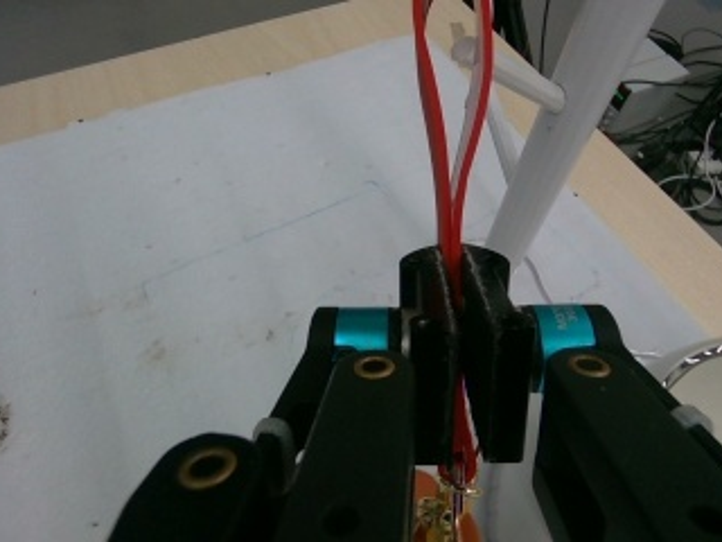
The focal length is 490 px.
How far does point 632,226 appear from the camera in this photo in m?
0.31

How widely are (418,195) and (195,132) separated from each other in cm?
15.3

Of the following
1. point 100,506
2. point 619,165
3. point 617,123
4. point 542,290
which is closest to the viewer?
point 100,506

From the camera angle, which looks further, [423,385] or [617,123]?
[617,123]

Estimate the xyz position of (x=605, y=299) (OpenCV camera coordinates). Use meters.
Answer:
(0.139, 0.016, 0.267)

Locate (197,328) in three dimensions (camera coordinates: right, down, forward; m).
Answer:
(-0.083, 0.029, 0.257)

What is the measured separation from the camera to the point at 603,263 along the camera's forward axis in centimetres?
28.2

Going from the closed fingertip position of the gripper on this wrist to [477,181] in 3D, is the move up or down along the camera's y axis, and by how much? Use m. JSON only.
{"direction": "up", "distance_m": 0.064}

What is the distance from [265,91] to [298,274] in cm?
15.5

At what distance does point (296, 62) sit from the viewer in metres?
0.38

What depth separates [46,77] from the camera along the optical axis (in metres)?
0.38

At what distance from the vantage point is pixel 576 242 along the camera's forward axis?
0.946ft

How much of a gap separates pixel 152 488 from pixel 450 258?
0.08 metres

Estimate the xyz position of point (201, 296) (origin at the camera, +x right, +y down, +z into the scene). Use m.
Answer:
(-0.084, 0.014, 0.267)

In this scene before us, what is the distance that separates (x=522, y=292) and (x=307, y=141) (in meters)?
0.17

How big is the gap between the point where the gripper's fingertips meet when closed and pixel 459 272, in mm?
8

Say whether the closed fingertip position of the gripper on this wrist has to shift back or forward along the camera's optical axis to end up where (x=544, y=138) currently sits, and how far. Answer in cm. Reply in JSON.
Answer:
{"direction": "forward", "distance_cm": 5.3}

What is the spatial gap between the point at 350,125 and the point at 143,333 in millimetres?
186

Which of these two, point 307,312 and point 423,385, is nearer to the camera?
point 423,385

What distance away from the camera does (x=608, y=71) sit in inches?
5.44

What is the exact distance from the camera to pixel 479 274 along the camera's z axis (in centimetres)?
9.5

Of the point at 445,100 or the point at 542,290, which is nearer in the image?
the point at 542,290

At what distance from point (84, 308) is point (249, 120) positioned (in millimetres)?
157

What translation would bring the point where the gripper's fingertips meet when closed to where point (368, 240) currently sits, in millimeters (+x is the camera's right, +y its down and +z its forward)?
(-12, -24, 176)

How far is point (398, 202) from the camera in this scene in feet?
0.99

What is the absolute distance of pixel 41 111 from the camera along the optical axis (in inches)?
14.14

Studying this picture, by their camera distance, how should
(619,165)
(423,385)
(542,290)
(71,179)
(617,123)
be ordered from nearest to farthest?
(423,385), (542,290), (71,179), (619,165), (617,123)
